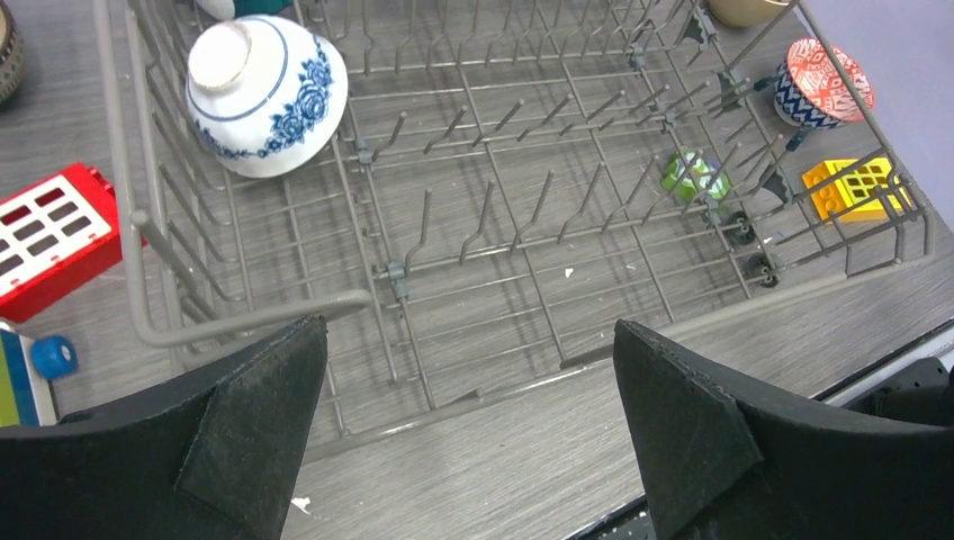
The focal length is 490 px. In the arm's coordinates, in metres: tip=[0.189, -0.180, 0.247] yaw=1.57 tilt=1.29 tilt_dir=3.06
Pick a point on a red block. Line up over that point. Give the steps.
Red block: at (45, 231)
Spot straight below the gripper: (392, 421)
Gap right in the picture ≈ -0.240 m
Gap up in the picture ≈ 0.111 m
Picture right, in the arm's axes = (cos(yaw), sin(yaw)) = (cos(1.57), sin(1.57)) = (0.001, 1.000)
Picture up, in the arm's axes = (-sin(yaw), cos(yaw)) = (-1.000, 0.001)
Move = gap right * picture right + gap up * picture up = -0.240 * (0.001, 1.000) + 0.111 * (-1.000, 0.001) = (-0.111, -0.240) m
New position = tip + move = (0.189, -0.180) + (-0.111, -0.240) = (0.078, -0.420) m
Distance to move = sqrt((-0.111)^2 + (-0.240)^2) = 0.264 m
Lined up already (within 0.02 m)? 0.264 >= 0.02, so no
